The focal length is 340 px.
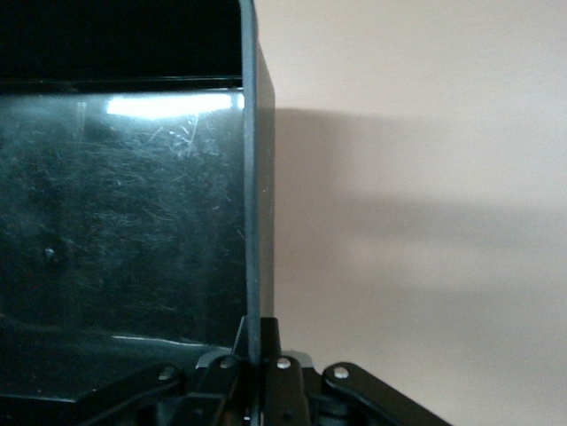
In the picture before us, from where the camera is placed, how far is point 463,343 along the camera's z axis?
28.2 cm

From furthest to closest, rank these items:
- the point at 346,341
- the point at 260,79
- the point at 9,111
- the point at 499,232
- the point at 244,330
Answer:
the point at 346,341
the point at 499,232
the point at 9,111
the point at 244,330
the point at 260,79

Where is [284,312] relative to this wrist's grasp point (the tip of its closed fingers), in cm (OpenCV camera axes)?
(1.0, 2.5, 13.1)

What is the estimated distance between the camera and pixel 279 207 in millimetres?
279

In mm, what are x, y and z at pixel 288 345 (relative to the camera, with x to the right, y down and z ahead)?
(2, 115, 300)

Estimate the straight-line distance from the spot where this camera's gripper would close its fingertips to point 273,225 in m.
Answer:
0.060

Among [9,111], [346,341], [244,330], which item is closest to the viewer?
[244,330]

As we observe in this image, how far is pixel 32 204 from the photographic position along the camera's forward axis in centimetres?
23.0

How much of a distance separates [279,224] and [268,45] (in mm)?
138

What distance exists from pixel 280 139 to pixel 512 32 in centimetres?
17.9

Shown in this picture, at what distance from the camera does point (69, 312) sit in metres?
0.241

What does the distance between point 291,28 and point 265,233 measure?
0.181 meters

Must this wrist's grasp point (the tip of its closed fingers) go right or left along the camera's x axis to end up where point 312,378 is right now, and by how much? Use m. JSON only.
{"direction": "right", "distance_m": 0.020}

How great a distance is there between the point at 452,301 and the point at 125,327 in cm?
25.1

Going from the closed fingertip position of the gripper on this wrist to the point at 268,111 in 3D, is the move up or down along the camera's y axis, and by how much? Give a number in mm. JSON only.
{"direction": "up", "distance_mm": 105}

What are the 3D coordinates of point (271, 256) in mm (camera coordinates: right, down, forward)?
(-8, 23, 186)

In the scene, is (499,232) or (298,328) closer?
(499,232)

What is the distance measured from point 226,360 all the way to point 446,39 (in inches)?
9.96

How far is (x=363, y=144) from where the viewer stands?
26.2 centimetres

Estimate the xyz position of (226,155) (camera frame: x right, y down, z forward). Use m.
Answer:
(-0.036, -0.036, 0.211)

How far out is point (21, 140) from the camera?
0.223 meters

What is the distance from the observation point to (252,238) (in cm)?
11.7

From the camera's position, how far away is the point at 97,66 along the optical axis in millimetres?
193

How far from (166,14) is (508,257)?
28.1 cm

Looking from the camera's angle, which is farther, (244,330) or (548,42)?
(548,42)

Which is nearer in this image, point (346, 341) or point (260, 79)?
point (260, 79)

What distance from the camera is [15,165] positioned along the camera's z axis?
22.6 centimetres
